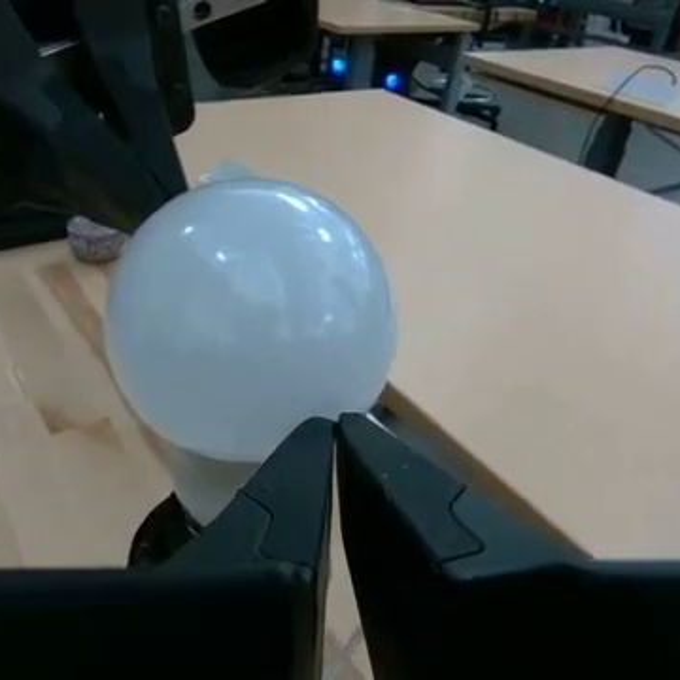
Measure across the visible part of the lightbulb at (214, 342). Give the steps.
Actual size ~ 5.4 cm
Opposite edges: (130, 402), (365, 236)
Size in pixels = sqrt((365 - 130)**2 + (402 - 236)**2) = 288 px
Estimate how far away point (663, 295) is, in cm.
71.9
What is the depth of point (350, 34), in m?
2.220
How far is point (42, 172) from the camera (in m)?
0.164
